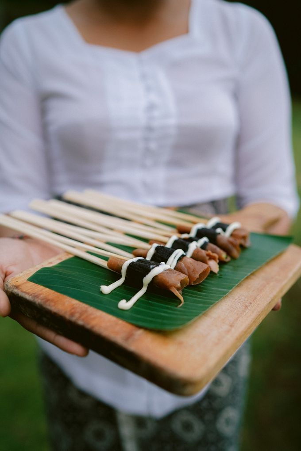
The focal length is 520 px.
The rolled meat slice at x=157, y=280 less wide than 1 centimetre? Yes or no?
no
